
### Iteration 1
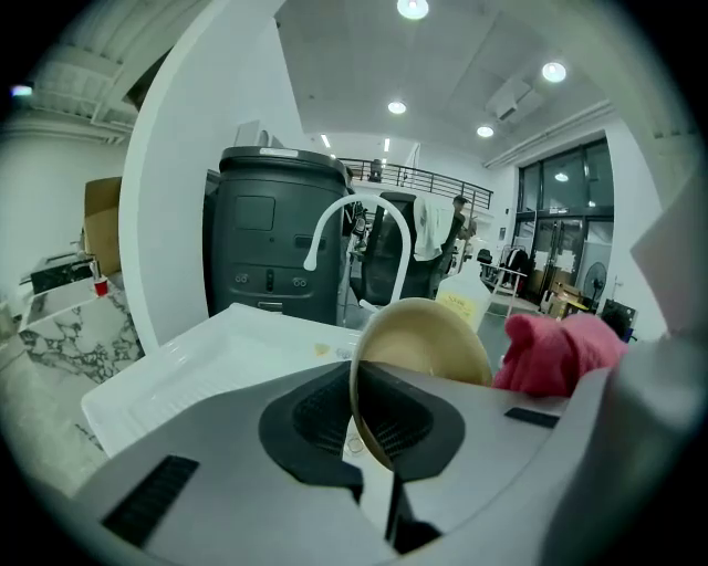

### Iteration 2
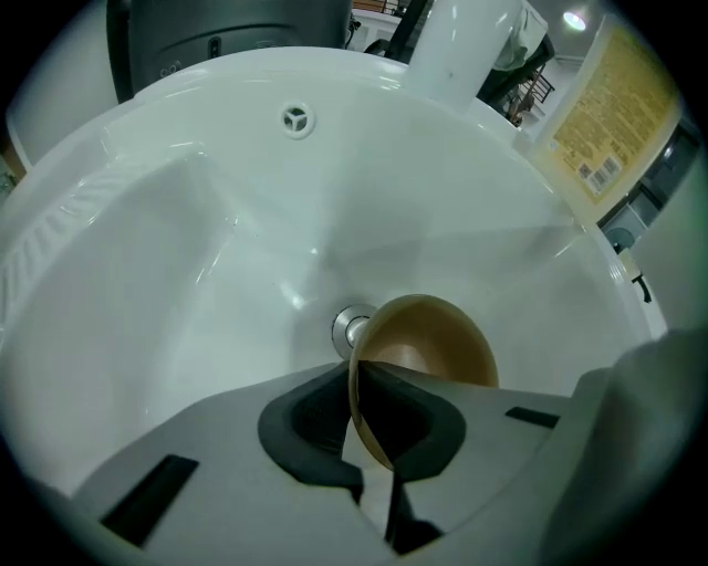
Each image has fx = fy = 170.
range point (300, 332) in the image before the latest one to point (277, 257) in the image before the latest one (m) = 0.33
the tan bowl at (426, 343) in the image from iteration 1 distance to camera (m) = 0.14
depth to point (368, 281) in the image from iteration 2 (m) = 0.15
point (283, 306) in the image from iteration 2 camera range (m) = 0.15
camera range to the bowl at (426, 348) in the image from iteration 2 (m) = 0.13
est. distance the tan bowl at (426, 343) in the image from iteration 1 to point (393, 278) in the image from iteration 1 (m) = 0.84
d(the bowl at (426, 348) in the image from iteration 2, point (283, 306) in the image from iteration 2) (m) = 0.13
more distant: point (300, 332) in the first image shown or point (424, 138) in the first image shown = point (424, 138) in the first image shown
